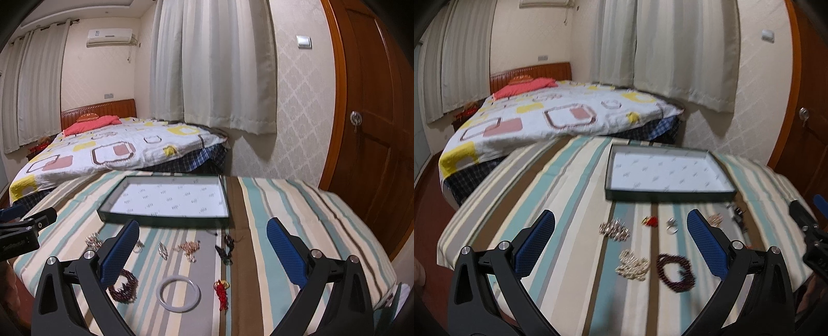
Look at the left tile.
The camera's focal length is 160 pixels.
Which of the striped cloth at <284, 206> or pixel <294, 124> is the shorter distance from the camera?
I'd say the striped cloth at <284, 206>.

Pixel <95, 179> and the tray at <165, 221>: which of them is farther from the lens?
The farther one is pixel <95, 179>.

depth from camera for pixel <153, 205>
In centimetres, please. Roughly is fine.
43 centimetres from the camera.

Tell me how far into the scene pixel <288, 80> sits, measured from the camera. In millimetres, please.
I'd estimate 673 millimetres.

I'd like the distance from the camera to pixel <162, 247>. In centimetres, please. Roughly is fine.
It's 29 centimetres away.

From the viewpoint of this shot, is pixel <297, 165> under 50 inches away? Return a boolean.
True

